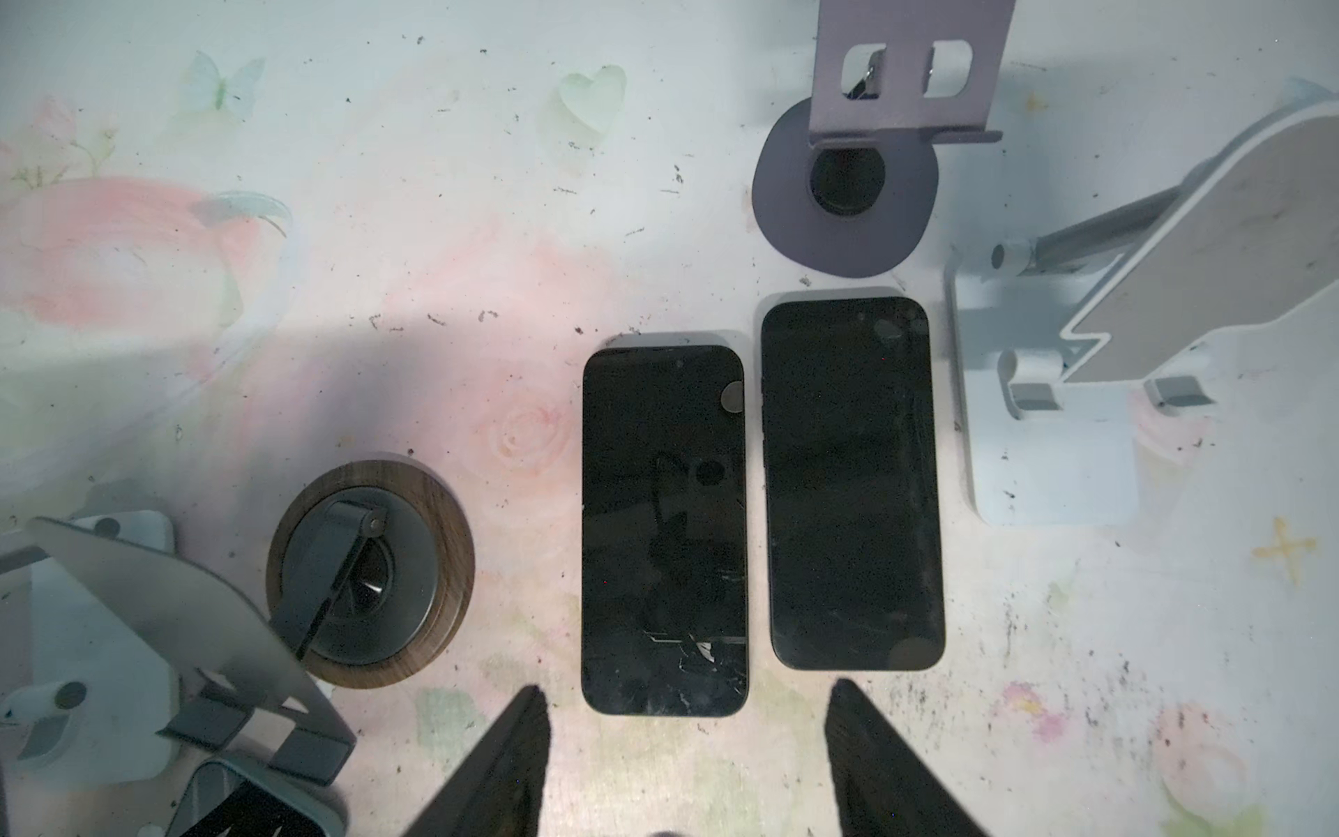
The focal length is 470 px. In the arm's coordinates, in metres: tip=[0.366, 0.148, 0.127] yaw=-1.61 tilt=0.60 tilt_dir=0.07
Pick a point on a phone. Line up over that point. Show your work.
Phone: pixel (662, 396)
Spot straight below the gripper: (695, 596)
Offset right in the image ≈ -0.015 m
Offset up in the image ≈ 0.081 m
Image right, in the arm's axes = (cos(yaw), sin(yaw)) = (cos(-1.61), sin(-1.61)) = (-0.039, -0.999)
Image up, in the arm's axes = (-sin(yaw), cos(yaw)) = (0.999, -0.039)
Move = offset right * image right + offset up * image up = -0.015 * (-0.039, -0.999) + 0.081 * (0.999, -0.039) = (0.082, 0.012) m
Target = tip + move = (0.366, 0.148) + (0.082, 0.012) = (0.448, 0.160) m
Distance to move = sqrt(0.082^2 + 0.012^2) = 0.083 m
Lined up to begin with (within 0.02 m)? 0.083 >= 0.02, so no
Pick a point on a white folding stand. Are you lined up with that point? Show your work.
White folding stand: pixel (1085, 309)
Spot straight below the gripper: (695, 596)
Offset right in the image ≈ 0.116 m
Offset up in the image ≈ 0.092 m
Image right, in the arm's axes = (cos(yaw), sin(yaw)) = (cos(-1.61), sin(-1.61)) = (-0.039, -0.999)
Image up, in the arm's axes = (-sin(yaw), cos(yaw)) = (0.999, -0.039)
Move = offset right * image right + offset up * image up = 0.116 * (-0.039, -0.999) + 0.092 * (0.999, -0.039) = (0.087, -0.119) m
Target = tip + move = (0.366, 0.148) + (0.087, -0.119) = (0.453, 0.029) m
Distance to move = sqrt(0.087^2 + (-0.119)^2) = 0.147 m
Lined up (within 0.02 m)? 0.147 >= 0.02, so no
